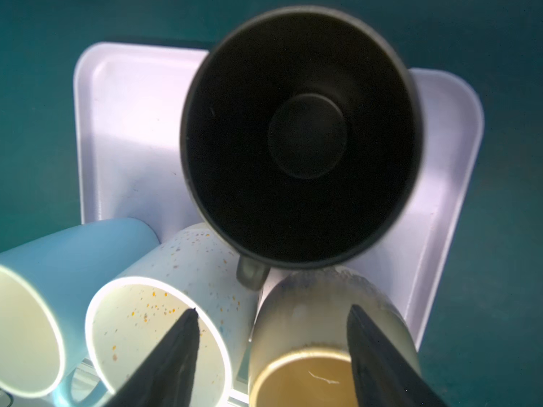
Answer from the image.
What's the distance from my viewpoint to the black cup at (297, 140)? -> 18.0 centimetres
From the camera, how far is pixel (265, 352)? -> 13.8 centimetres
If you stretched a string from the black cup at (297, 140) straight to pixel (325, 114), how long would it be? -> 2.6 centimetres
How much distance separates the camera from pixel (325, 114)? -> 17.0 centimetres
Can you tell how far pixel (340, 113) is from the camera? -> 16.6 centimetres
Check if pixel (428, 218) is closer to camera than pixel (279, 22). Reply YES or NO. -> NO
what is distance of pixel (191, 125) to the camera -> 9.2 centimetres
